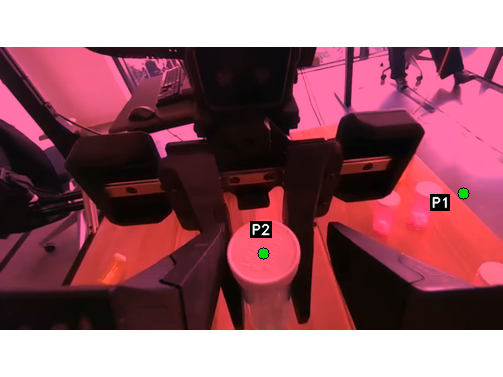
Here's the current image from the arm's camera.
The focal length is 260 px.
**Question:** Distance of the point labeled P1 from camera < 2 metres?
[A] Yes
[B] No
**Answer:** A

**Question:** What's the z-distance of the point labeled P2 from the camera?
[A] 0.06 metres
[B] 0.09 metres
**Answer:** B

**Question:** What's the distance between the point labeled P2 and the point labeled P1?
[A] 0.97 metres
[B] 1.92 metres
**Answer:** B

